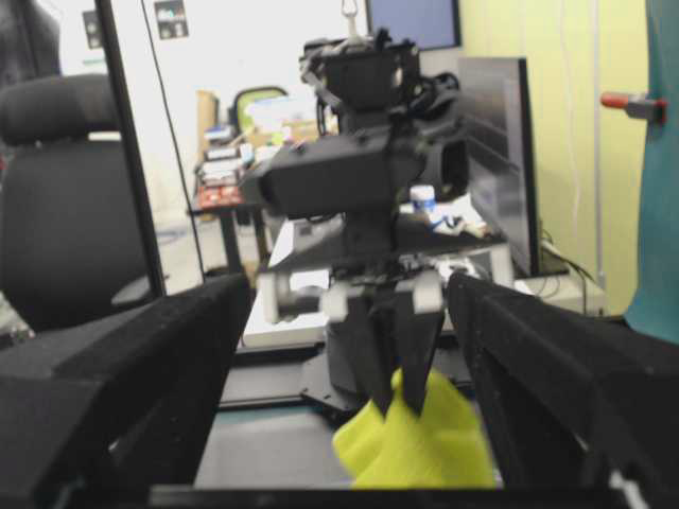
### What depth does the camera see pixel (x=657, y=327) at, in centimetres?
around 86.7 cm

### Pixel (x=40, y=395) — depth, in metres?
around 0.082 m

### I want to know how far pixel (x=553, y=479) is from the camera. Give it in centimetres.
around 11.4 cm

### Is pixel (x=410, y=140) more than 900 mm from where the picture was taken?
no

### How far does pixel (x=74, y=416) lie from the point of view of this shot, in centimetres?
around 8.0 cm

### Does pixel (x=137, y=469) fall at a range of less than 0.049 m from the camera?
no

